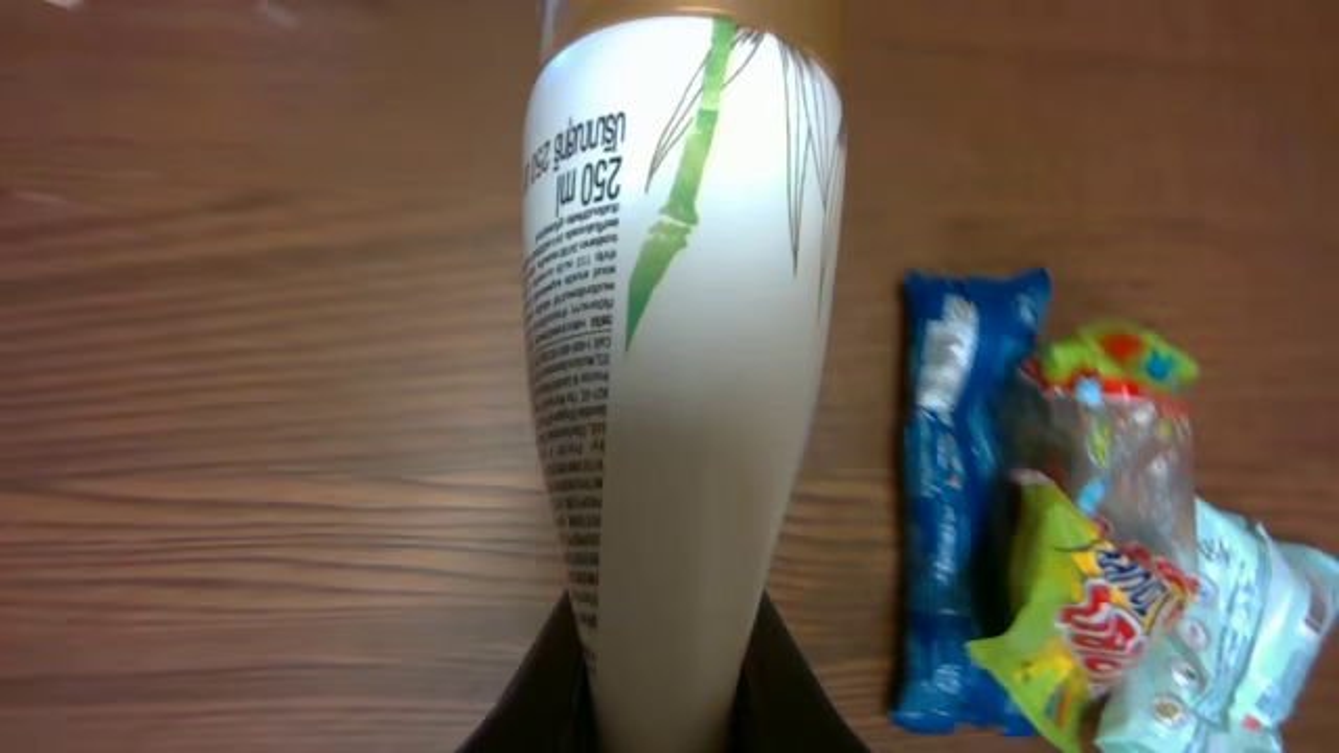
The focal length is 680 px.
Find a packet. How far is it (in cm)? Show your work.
Position in the image: (1099, 603)
Edges: (997, 679), (1104, 538)
Size in pixels = sqrt((1104 - 997)^2 + (679 - 538)^2) = 177 px
Actual size ≈ 6.0 cm
Distance from the camera = focal length * actual size / size in pixels = 680 * 6.0 / 177 = 23.1 cm
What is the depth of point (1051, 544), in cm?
22.5
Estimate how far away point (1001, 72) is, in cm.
33.8
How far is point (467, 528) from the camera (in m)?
0.285
